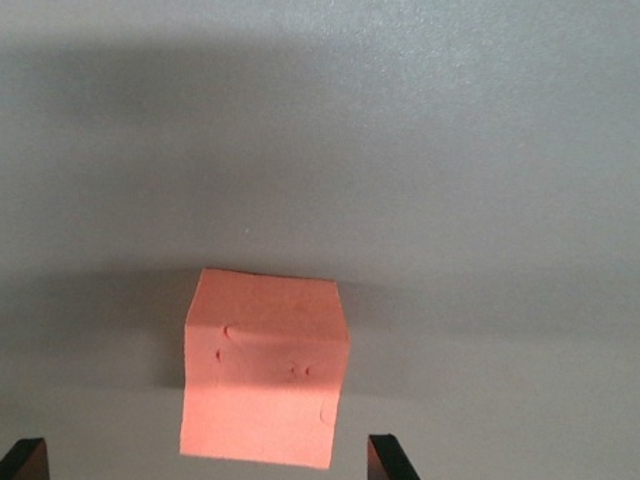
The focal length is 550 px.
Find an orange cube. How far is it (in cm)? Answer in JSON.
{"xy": [261, 368], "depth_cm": 21.6}
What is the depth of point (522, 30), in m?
0.222
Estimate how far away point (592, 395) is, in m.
0.276
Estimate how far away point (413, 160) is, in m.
0.242
